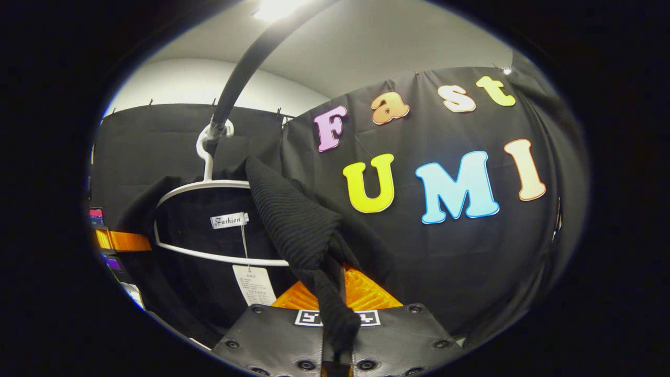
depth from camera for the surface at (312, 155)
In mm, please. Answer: about 1142 millimetres
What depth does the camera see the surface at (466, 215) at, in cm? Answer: about 51.9 centimetres
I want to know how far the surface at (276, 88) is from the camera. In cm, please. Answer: about 168.0 centimetres
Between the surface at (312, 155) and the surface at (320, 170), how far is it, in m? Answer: about 0.152 metres
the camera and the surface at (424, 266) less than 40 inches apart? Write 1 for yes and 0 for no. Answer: 1
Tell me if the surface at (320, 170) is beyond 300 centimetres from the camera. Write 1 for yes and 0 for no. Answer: 0
